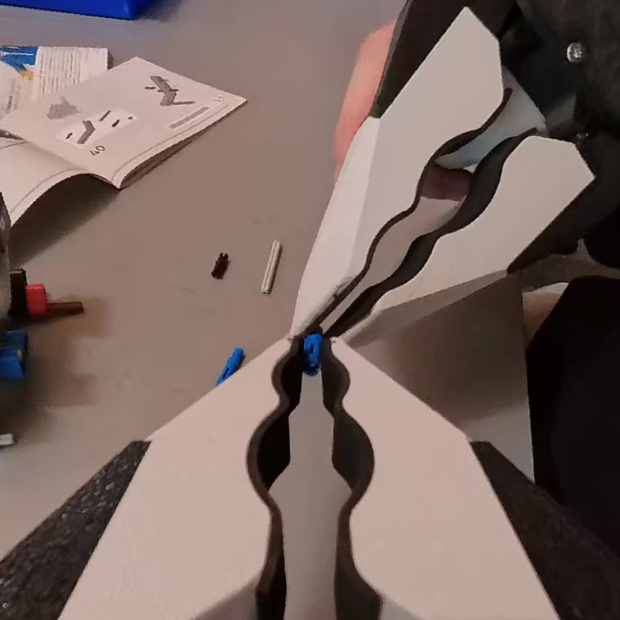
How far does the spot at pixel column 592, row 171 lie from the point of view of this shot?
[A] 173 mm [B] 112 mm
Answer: [A] 173 mm
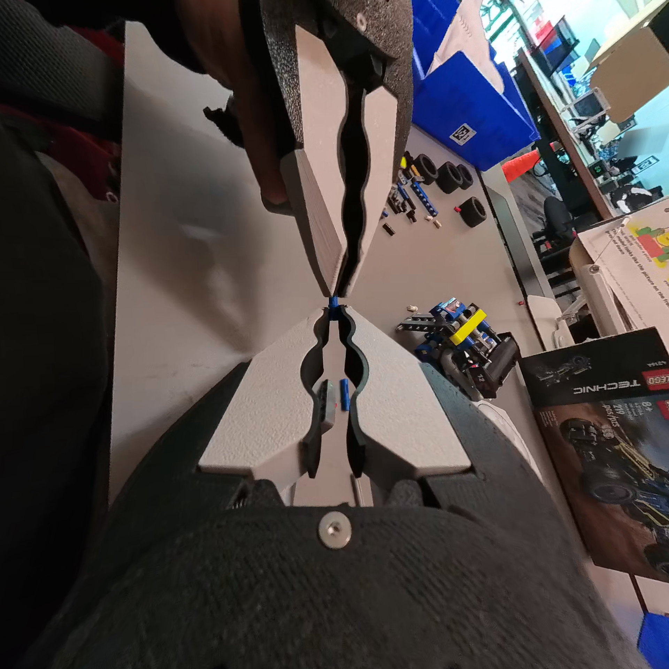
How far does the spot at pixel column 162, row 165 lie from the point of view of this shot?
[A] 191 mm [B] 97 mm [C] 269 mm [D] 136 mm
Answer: [A] 191 mm
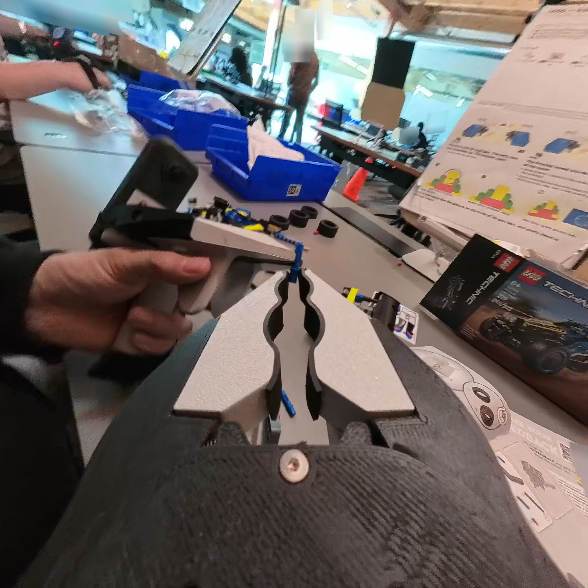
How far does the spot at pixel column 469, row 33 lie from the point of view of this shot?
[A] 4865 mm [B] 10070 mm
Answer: [A] 4865 mm
